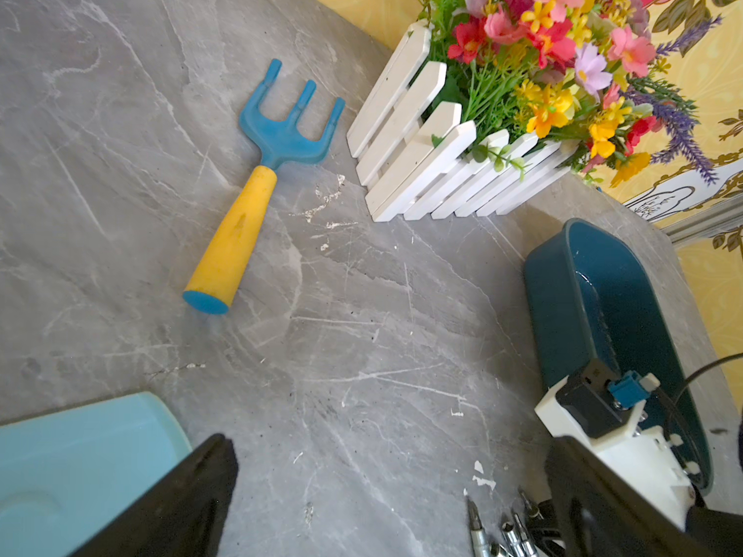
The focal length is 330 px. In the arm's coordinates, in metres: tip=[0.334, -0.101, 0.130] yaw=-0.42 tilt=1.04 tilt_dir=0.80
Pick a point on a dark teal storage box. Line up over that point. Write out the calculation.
Dark teal storage box: pixel (602, 270)
Spot straight below the gripper: (275, 452)
Gap right in the image ≈ 0.377 m
Gap up in the image ≈ 0.193 m
Image right, in the arm's axes = (cos(yaw), sin(yaw)) = (cos(-0.42), sin(-0.42)) = (0.913, -0.408)
Image up, in the arm's axes = (-sin(yaw), cos(yaw)) = (0.408, 0.913)
Move = gap right × image right + gap up × image up = 0.377 × (0.913, -0.408) + 0.193 × (0.408, 0.913) = (0.423, 0.022) m
Goal = tip + move = (0.334, -0.101) + (0.423, 0.022) = (0.757, -0.079) m
Length of the move = √(0.423² + 0.022²) = 0.424 m
Lined up before moving (within 0.02 m)? 0.424 ≥ 0.02, so no
